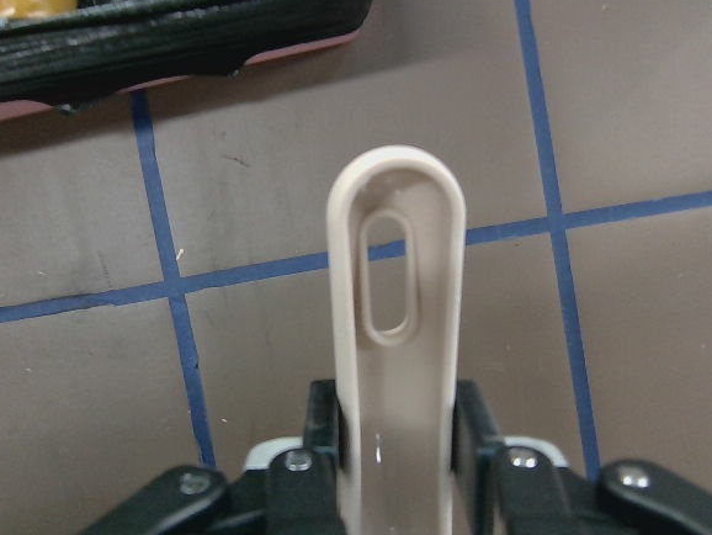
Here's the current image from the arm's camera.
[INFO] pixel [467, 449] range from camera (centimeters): 13.2
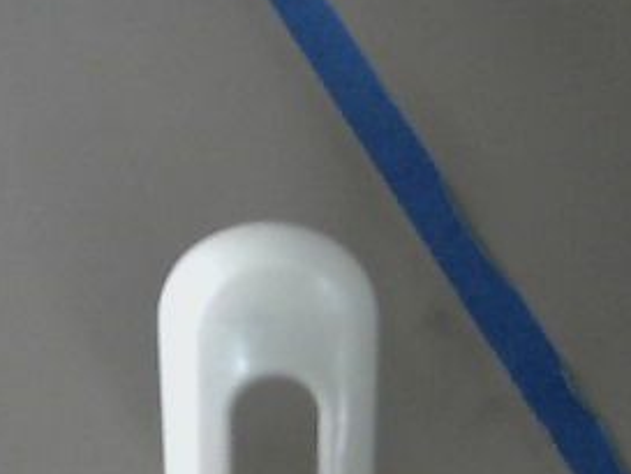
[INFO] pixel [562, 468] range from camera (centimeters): 20.7
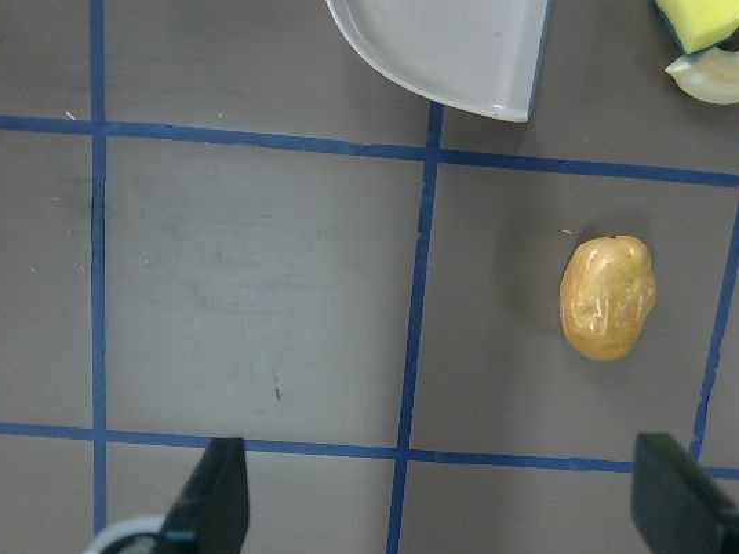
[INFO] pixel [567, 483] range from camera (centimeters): 52.1
